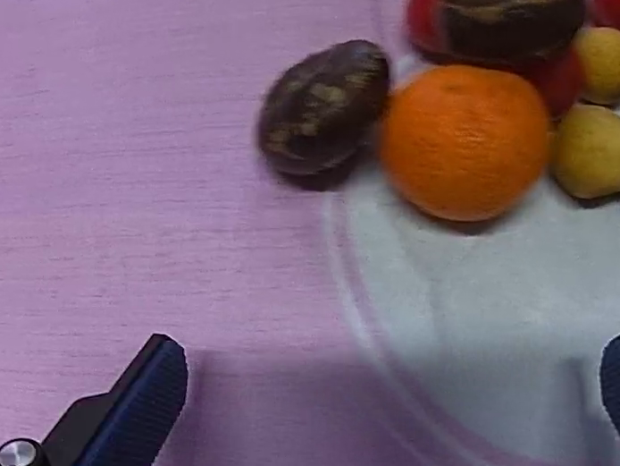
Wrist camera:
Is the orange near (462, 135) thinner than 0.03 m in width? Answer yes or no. No
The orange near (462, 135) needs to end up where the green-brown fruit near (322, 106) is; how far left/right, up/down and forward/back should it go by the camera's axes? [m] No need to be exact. left by 0.03; up by 0.01; forward by 0.00
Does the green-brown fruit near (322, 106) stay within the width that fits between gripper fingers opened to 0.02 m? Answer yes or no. No
